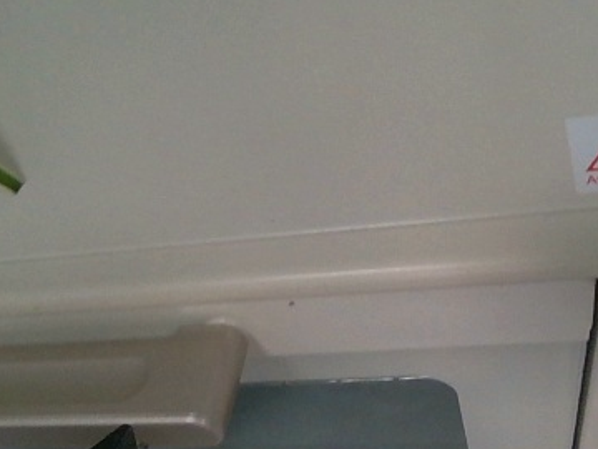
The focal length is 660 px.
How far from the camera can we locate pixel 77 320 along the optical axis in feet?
0.50

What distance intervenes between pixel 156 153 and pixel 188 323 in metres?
0.05

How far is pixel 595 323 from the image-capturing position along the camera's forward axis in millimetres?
139

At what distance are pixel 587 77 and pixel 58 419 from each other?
0.14 meters

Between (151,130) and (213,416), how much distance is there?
8.4cm

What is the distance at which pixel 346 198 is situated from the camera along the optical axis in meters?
0.15

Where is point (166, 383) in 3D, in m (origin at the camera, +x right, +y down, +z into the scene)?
(-0.029, 0.035, 0.143)

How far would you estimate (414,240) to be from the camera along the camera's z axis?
0.448ft

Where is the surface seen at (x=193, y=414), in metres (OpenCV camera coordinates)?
(-0.022, 0.040, 0.136)

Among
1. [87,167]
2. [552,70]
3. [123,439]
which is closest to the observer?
[123,439]

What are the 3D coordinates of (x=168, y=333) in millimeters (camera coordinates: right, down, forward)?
(-30, 25, 154)

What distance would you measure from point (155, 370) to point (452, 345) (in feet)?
0.22

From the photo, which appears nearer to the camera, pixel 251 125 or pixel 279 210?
pixel 279 210

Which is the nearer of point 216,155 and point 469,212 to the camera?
point 469,212

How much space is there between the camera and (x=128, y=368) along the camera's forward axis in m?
0.15

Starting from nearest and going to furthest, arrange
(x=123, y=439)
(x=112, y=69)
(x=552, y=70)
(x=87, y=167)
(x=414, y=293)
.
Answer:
(x=123, y=439) → (x=414, y=293) → (x=552, y=70) → (x=87, y=167) → (x=112, y=69)

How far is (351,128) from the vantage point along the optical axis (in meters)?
0.16

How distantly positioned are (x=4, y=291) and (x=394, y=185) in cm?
9.5

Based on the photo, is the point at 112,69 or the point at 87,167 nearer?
the point at 87,167

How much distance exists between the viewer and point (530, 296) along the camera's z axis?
0.13 meters

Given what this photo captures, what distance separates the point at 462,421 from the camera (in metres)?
0.18

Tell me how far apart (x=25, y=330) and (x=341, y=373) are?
0.08 metres

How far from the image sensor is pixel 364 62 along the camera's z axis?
0.18 meters
